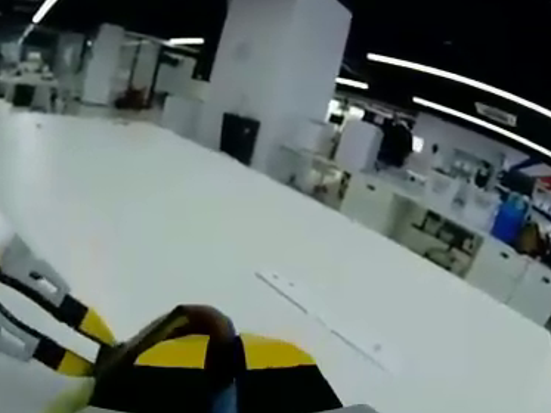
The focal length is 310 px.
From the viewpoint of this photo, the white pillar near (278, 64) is 283.6 centimetres away.
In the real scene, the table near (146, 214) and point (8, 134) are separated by 83.7 centimetres, point to point.
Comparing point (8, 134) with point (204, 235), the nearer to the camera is point (204, 235).
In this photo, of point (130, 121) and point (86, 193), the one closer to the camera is point (86, 193).
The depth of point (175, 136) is 167.4 centimetres.
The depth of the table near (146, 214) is 66.5 centimetres.
